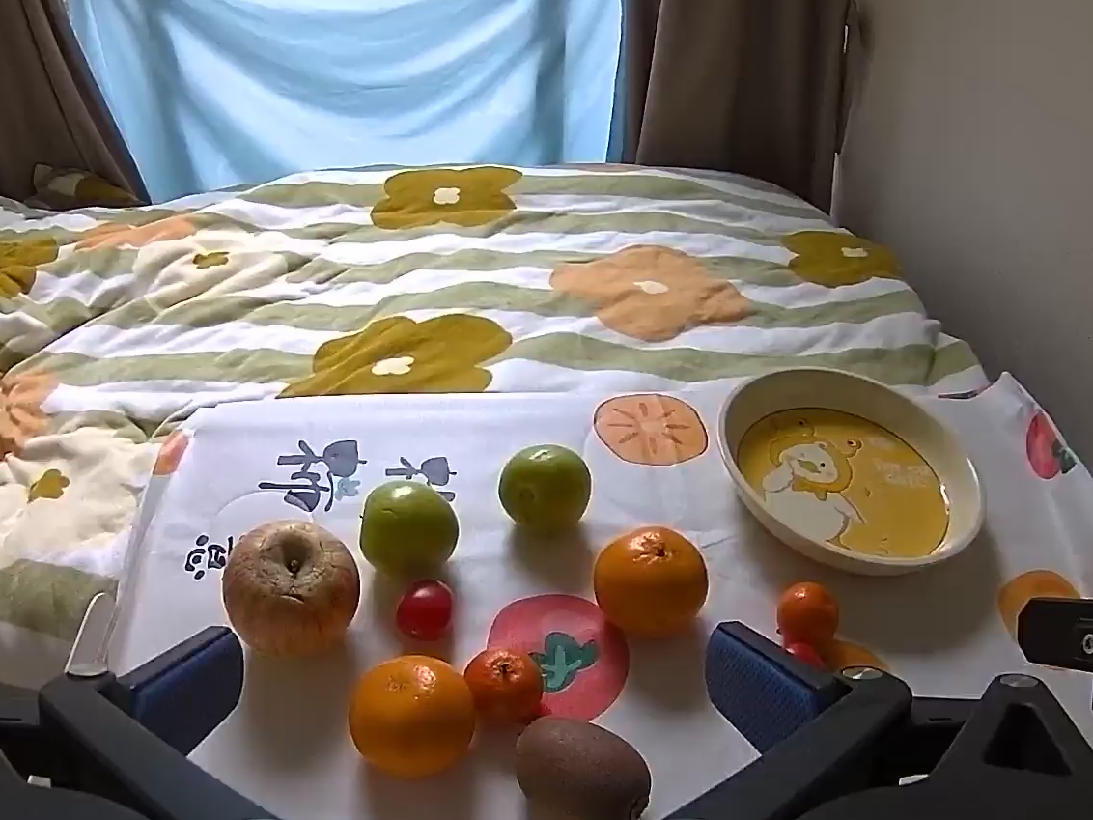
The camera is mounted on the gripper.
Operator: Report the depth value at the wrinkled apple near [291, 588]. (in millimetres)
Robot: I'd say 332 mm.
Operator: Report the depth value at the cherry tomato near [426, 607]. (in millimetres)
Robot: I'd say 368 mm.
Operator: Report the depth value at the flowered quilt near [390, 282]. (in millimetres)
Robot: I'd say 1052 mm.
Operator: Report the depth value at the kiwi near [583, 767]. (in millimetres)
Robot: I'd say 284 mm.
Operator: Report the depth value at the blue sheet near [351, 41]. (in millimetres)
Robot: I'd say 1423 mm.
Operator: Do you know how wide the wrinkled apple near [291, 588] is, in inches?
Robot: Roughly 2.7 in.
